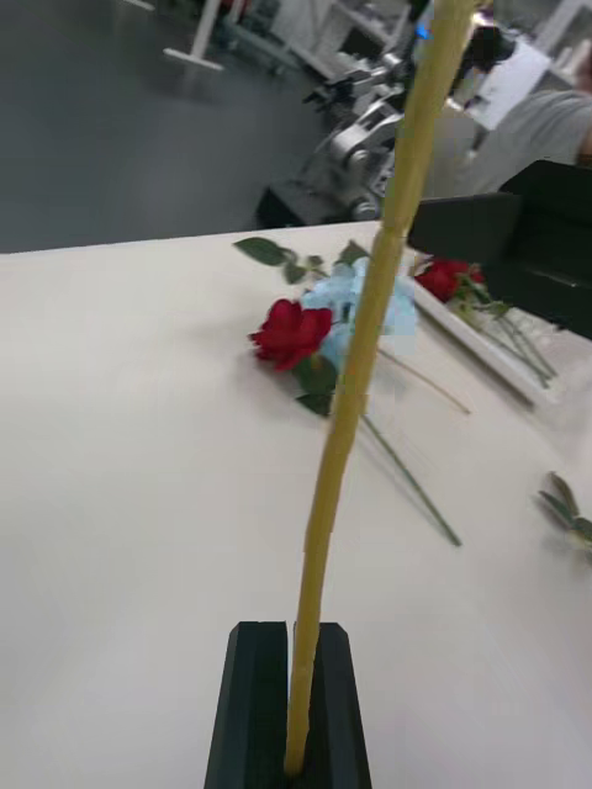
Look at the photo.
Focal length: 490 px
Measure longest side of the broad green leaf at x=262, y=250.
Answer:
I'd put the broad green leaf at x=262, y=250 at 66 millimeters.
